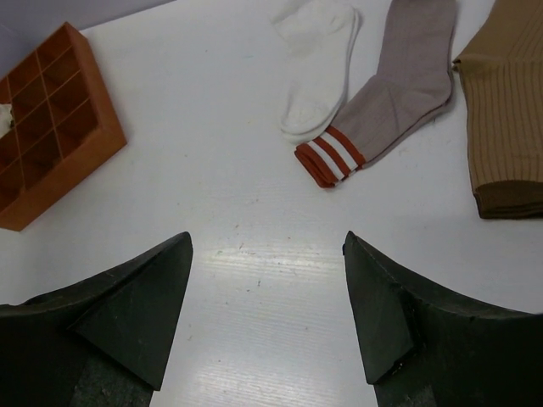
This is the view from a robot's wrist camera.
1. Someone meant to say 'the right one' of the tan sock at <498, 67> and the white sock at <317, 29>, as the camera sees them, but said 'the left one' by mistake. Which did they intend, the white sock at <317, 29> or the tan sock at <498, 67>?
the tan sock
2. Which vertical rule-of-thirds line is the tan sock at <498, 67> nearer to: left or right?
right
